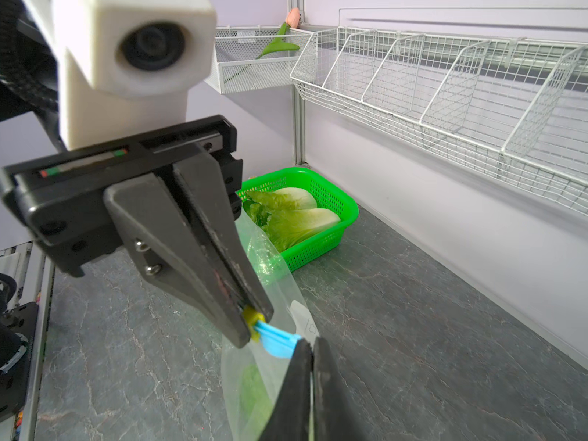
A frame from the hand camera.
[INFO] nearest pick (pixel (64, 283), pixel (108, 42)): pixel (108, 42)
[INFO] pixel (204, 343) camera depth: 43.3 cm
[INFO] pixel (218, 235) depth from viewpoint: 12.2 cm
[INFO] pixel (506, 368) z distance from camera: 37.8 cm
[INFO] greater camera distance (pixel (448, 39), pixel (298, 64)): pixel (298, 64)
